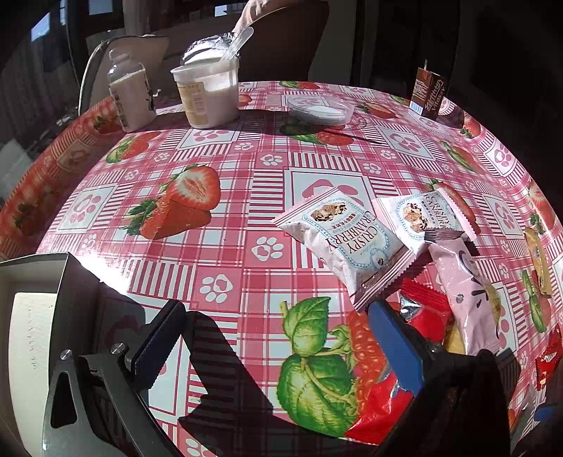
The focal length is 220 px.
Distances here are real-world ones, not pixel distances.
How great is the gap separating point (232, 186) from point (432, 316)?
18.2 centimetres

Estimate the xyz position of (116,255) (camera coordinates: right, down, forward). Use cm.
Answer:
(-12.9, 1.3, 14.1)

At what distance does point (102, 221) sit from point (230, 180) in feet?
0.449

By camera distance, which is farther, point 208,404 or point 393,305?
point 393,305

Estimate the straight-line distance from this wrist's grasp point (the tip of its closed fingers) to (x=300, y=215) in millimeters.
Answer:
56

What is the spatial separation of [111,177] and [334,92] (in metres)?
0.429

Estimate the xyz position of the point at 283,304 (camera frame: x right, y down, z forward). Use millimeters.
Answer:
(4, 38, 123)

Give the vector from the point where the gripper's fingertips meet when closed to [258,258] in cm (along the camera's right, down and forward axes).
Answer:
(-1.1, -2.2, 1.2)

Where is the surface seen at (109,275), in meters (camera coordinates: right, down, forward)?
(-0.129, 0.028, 0.130)

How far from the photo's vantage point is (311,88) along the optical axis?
1.236 feet

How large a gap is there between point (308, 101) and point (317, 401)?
366mm

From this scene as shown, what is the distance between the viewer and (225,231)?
6.09 inches

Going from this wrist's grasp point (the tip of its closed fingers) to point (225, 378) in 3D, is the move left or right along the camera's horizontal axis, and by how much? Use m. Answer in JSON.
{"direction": "left", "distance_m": 0.028}

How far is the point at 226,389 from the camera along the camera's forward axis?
94 mm

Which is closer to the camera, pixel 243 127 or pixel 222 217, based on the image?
pixel 222 217

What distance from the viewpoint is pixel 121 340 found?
4.07 inches

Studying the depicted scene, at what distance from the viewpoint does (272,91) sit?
355 millimetres

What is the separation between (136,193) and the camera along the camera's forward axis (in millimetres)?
183

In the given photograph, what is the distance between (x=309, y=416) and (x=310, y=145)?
9.54 inches

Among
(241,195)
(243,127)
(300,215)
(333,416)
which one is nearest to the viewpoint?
(333,416)

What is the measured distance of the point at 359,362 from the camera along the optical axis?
101 mm

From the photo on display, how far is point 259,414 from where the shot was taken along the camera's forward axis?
0.283ft

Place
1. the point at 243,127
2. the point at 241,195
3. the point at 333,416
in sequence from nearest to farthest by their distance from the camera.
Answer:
the point at 333,416
the point at 241,195
the point at 243,127

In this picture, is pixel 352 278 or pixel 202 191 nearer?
pixel 352 278

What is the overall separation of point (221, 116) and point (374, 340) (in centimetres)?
29.0

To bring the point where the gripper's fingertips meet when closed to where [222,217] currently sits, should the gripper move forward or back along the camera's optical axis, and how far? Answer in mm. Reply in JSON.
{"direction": "forward", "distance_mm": 32}

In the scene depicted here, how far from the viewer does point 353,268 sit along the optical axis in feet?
0.390
